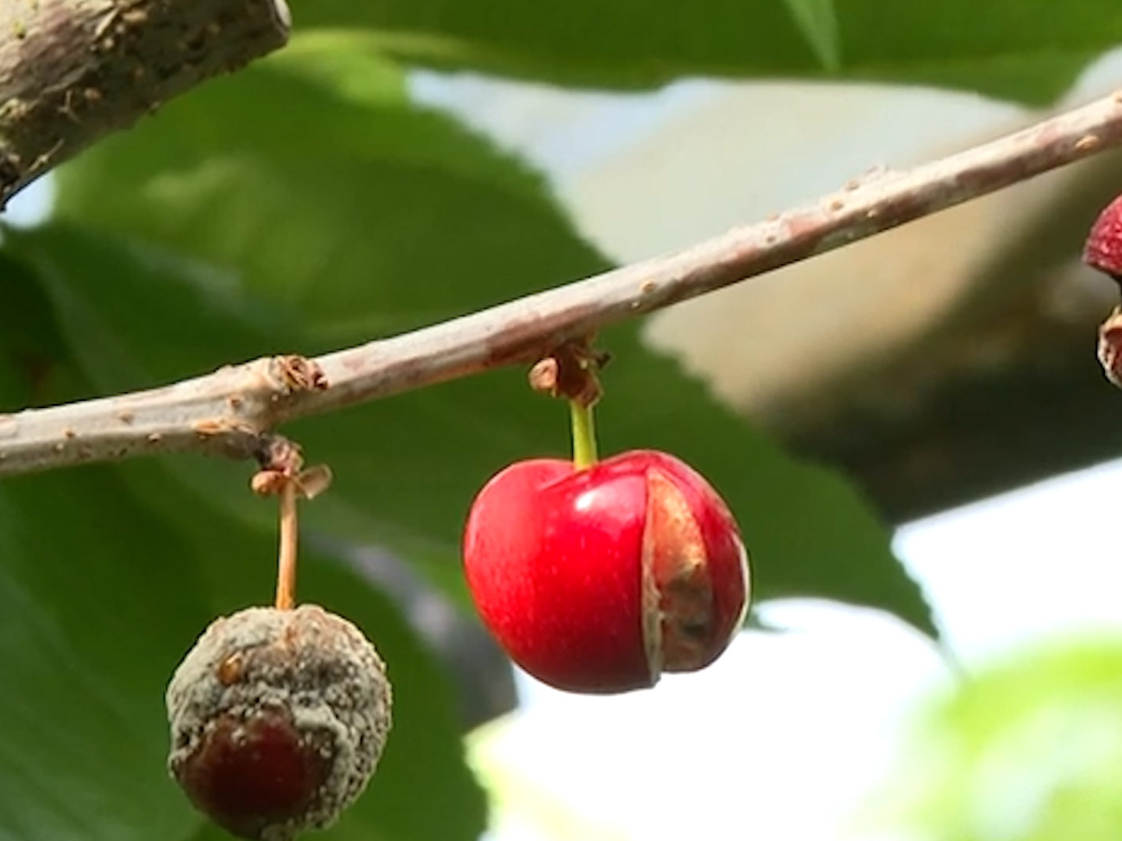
is pixel (x=45, y=57) further away than 310 mm from cam
(Y/N)
Answer:
N
Between pixel (x=760, y=468) and the cherry stem at (x=287, y=547), which is nearer the lens?
Answer:
cherry stem at (x=287, y=547)
What's the length of the vector from the split red cherry at (x=606, y=571) to the cherry stem at (x=287, y=547) in mm?
Answer:
22
Give an estimate of the distance between pixel (x=760, y=468) and pixel (x=811, y=223). Report lengths in mm.
Answer:
91
how far away is pixel (x=87, y=339) from pixel (x=45, y=57)
Report lengths in mm.
Answer:
60
